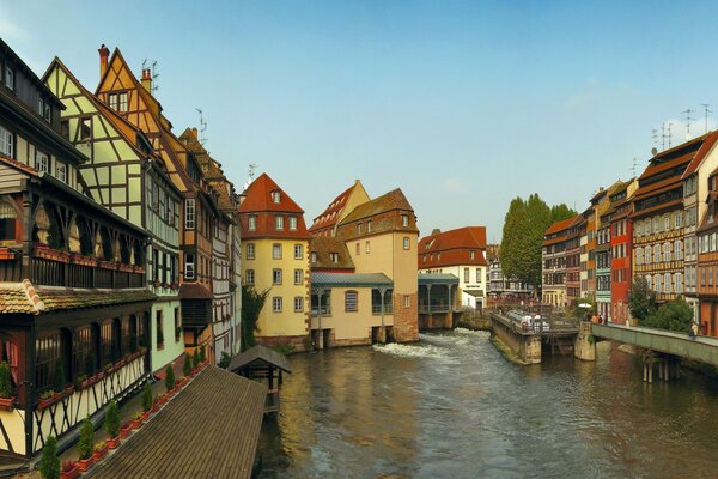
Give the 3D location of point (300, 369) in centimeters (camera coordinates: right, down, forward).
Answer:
(-446, 997, 4506)

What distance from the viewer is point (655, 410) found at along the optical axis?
3130cm

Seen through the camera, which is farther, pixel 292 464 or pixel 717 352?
pixel 717 352

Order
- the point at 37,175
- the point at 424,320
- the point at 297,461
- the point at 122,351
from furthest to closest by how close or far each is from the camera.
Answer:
the point at 424,320 > the point at 297,461 > the point at 122,351 > the point at 37,175

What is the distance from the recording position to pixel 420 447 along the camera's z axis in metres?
25.6

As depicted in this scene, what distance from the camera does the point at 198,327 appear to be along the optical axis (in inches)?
1201

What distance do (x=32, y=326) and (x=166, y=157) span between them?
19.7 metres

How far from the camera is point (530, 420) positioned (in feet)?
98.7

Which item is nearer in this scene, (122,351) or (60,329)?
(60,329)

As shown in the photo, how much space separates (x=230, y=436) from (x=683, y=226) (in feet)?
143

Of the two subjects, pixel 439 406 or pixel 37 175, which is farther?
pixel 439 406

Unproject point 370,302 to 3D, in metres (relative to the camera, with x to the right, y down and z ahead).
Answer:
(1.15, 6.37, 59.50)

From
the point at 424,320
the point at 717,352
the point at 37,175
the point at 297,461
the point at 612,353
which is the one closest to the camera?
the point at 37,175

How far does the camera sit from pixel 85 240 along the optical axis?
666 inches

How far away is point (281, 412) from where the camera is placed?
30.9m

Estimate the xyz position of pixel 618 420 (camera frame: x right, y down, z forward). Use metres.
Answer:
(13.00, 9.10, 29.45)

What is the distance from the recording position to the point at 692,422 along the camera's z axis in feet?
93.8

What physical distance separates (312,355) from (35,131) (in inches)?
1443

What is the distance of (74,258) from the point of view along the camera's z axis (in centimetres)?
1477

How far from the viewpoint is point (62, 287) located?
1425 cm

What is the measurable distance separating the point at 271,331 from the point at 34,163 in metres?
35.6

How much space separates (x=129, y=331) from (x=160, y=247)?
19.6ft

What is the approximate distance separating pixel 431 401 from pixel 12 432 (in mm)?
25537
